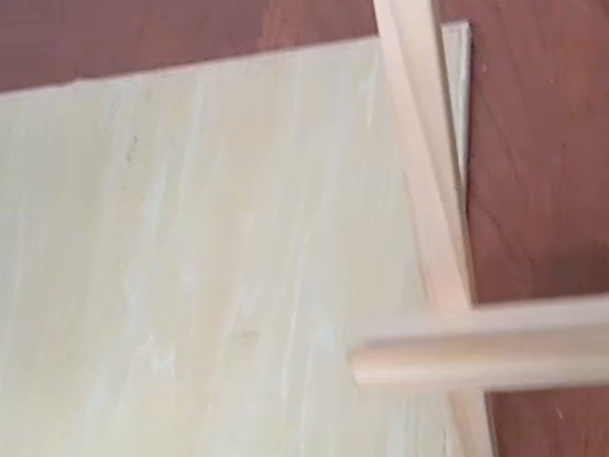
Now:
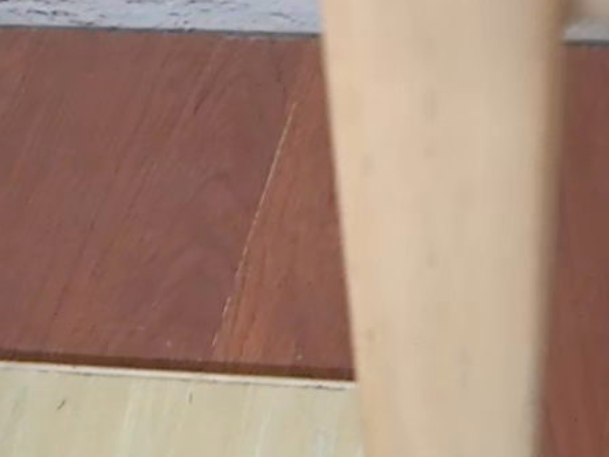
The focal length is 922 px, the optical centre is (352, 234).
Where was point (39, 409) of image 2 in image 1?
[128, 106]
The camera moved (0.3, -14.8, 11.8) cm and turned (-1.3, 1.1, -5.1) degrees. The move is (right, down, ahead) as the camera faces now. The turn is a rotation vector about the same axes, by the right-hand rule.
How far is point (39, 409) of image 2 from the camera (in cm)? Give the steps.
Same point in image 1: (128, 106)
Lens distortion: small, but non-square pixels can throw off triangulation
Depth ≈ 36.3 cm
